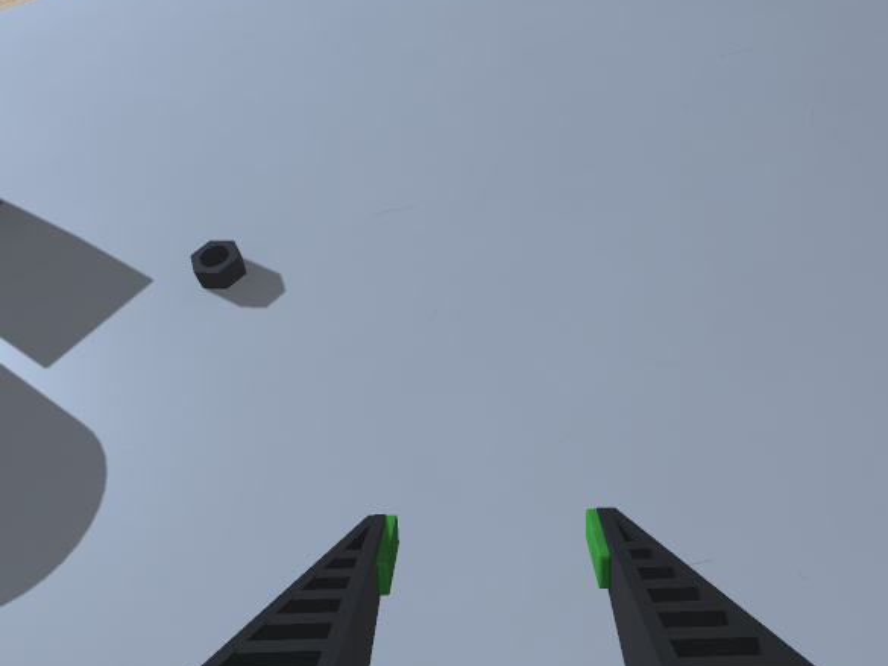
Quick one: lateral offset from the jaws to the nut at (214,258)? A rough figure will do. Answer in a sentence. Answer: The TCP must translate sideways to align with the nut at (214,258), by 12 centimetres left.
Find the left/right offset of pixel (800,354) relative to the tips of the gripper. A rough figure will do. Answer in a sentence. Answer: In the left-right direction, pixel (800,354) is displaced from the claw by 11 centimetres right.
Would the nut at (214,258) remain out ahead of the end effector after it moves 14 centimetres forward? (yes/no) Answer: yes
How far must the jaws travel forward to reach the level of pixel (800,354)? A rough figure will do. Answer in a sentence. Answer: For the fingertips to be even with pixel (800,354), the arm must advance 11 centimetres.
